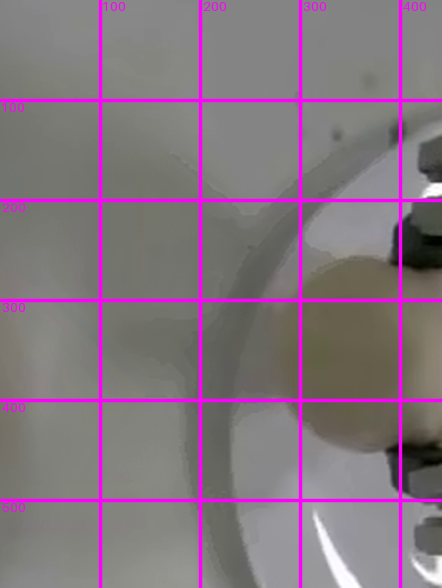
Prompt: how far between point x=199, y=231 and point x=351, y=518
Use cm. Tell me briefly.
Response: About 16.2 cm, straight-line.

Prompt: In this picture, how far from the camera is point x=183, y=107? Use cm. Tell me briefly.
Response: Looks like 34.6 cm.

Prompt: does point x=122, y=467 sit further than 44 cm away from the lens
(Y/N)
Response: N.

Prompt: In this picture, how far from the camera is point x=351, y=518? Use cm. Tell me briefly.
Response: Estimated at 27.7 cm.

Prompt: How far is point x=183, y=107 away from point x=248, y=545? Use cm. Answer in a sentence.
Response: I'd say 22.5 cm.

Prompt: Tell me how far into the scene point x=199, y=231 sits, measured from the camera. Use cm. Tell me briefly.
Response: Roughly 32.9 cm from the viewpoint.

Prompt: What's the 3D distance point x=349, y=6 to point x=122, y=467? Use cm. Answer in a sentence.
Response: That's roughly 26.8 cm.

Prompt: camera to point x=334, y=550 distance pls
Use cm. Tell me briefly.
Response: 27.2 cm from the camera.

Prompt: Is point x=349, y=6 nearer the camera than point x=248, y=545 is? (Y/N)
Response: N.

